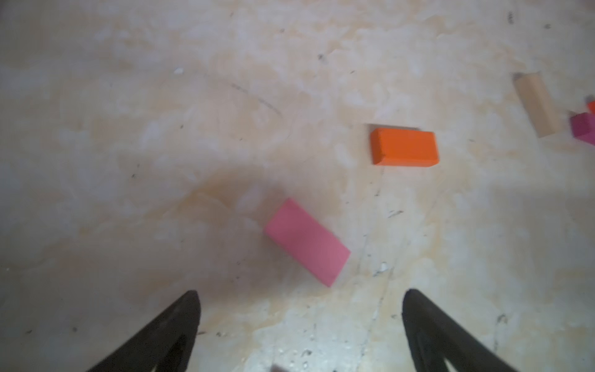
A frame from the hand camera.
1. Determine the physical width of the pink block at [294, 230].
1.1 in
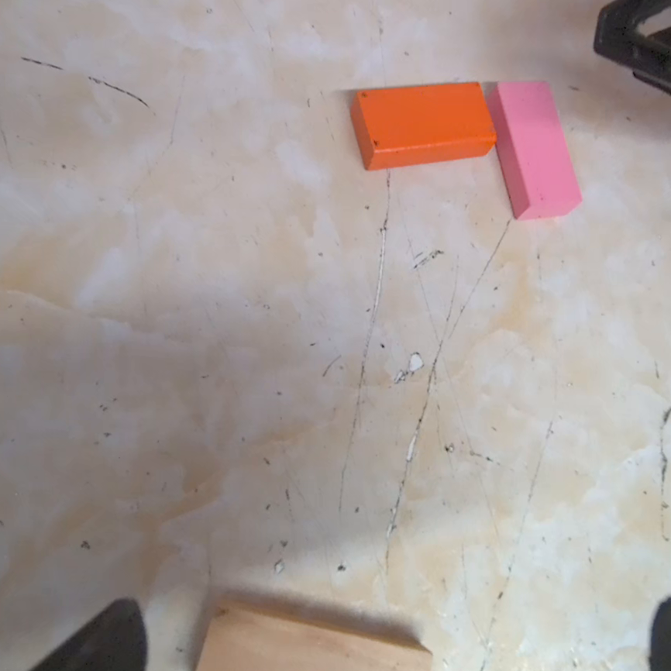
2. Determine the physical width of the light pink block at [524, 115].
1.3 in
